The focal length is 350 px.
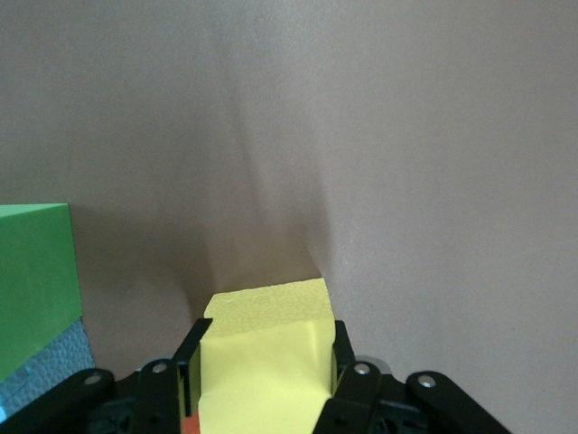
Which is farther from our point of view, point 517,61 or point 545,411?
point 545,411

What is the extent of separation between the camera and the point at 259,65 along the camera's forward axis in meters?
0.172

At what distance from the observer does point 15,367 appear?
134 mm

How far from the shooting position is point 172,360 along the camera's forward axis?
12.3 centimetres

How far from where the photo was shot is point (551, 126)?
0.189 metres

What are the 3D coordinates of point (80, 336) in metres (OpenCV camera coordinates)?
(-0.111, 0.061, 0.183)

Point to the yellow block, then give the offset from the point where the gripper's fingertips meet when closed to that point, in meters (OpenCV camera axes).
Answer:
(264, 358), offset (-0.001, -0.008, -0.025)

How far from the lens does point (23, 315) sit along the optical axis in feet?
0.457

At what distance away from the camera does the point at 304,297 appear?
165mm

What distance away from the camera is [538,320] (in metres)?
0.207

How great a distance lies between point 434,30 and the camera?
0.176m

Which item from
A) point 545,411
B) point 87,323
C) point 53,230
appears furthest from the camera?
point 545,411

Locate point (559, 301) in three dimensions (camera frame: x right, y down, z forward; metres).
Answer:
(0.159, 0.048, 0.206)

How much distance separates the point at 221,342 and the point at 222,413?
3.0 centimetres

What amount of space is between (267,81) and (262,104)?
1.1 centimetres

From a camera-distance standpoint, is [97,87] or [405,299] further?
[405,299]

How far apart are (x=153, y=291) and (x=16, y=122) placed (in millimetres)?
105

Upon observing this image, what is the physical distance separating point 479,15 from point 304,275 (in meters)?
0.161
